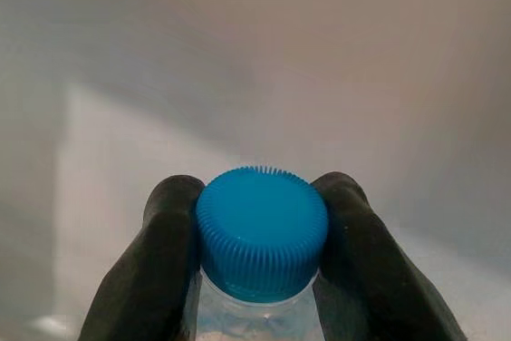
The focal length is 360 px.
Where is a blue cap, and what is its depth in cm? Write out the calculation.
Pixel: (263, 219)
Opposite edges: (262, 167), (262, 302)
Span in pixels = 302 - 167 = 135 px
Real span ≈ 3.1 cm
Depth = focal length × real span / span in pixels = 360 × 3.1 / 135 = 8.3 cm
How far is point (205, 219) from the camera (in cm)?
7.7
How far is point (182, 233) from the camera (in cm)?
6.9
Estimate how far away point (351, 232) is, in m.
0.071
